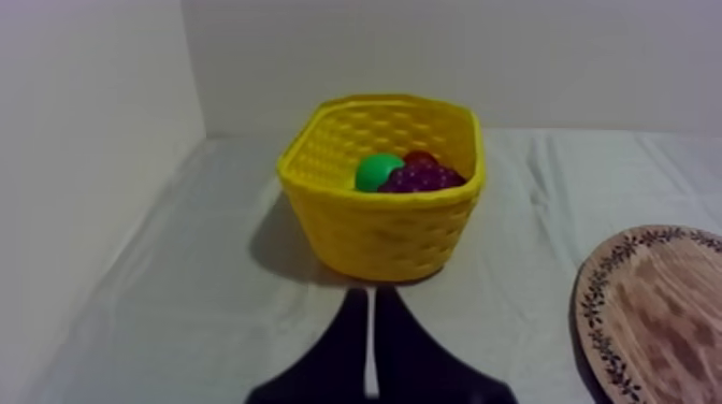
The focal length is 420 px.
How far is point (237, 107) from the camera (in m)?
0.710
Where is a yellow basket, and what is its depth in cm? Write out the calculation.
Location: (385, 231)
Edges: (283, 188), (482, 188)
Size in pixels = 482 - 283 = 199 px
Real size ~ 17.3 cm
Depth = focal length * real size / size in pixels = 420 * 17.3 / 199 = 36.5 cm
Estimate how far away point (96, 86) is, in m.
0.423
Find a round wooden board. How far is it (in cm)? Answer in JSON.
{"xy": [655, 312], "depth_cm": 31.1}
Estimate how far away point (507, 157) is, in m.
0.576
